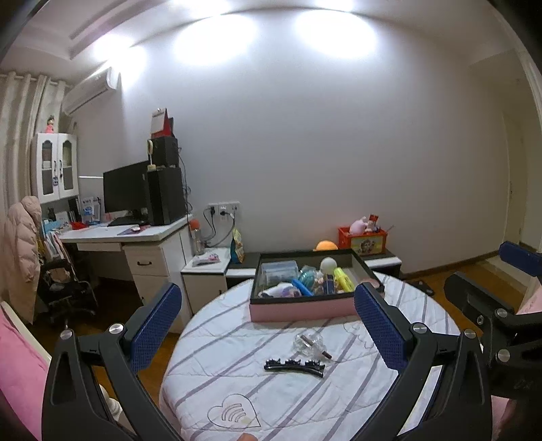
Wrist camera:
The pink box at (x=305, y=310) has a depth from the camera of 14.8 inches.
Measured from the camera, the closer of the round cloth-covered table at (x=237, y=383) and the white desk at (x=137, y=237) is the round cloth-covered table.
The distance from the camera to the black toothed hair clip at (x=294, y=366) is 10.3 inches.
Seen from the camera, the surface at (x=308, y=91) lies at a depth of 51.0 inches.
As far as I can tell, the surface at (x=127, y=249) is 41.2 inches from the camera.
